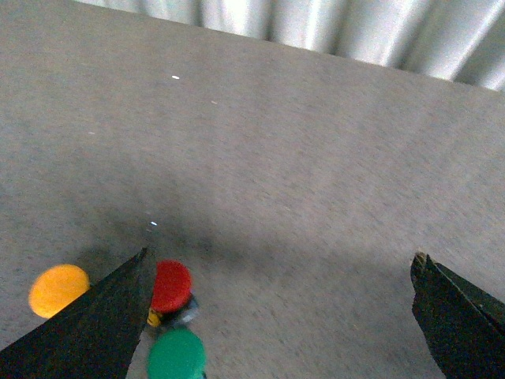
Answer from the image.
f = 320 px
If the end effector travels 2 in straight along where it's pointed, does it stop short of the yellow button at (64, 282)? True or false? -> true
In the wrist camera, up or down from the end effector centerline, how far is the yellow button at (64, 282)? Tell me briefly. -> Target offset 3.7 in down.
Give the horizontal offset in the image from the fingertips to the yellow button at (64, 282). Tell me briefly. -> About 5.6 in to the left.
